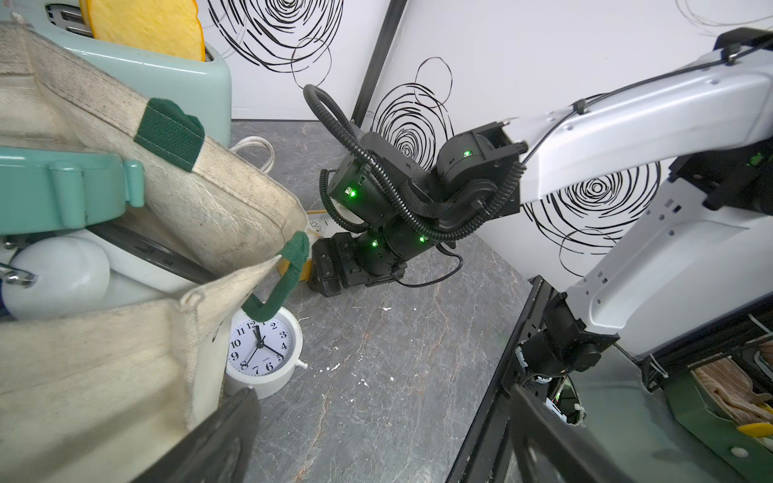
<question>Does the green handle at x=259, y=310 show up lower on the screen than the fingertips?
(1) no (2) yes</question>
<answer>1</answer>
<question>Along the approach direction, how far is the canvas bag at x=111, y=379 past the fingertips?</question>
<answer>0.6 cm.</answer>
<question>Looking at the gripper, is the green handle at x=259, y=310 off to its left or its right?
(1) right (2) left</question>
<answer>2</answer>
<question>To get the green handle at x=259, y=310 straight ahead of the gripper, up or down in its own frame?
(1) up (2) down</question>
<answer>2</answer>
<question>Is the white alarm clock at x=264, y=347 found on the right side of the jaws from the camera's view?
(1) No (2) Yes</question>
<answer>1</answer>
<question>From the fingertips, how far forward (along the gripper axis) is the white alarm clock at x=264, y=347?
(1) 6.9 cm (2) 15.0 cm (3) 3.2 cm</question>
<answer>2</answer>
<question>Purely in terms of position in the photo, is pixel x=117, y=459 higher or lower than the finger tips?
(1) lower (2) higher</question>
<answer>1</answer>
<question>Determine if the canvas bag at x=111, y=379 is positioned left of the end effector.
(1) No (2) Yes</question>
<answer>2</answer>
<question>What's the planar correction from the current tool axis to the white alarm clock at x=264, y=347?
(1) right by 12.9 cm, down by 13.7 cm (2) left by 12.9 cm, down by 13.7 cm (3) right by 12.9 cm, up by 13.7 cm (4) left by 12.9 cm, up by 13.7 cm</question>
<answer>2</answer>
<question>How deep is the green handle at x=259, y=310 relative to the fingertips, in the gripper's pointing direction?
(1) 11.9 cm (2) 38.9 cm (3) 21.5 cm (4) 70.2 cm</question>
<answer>1</answer>
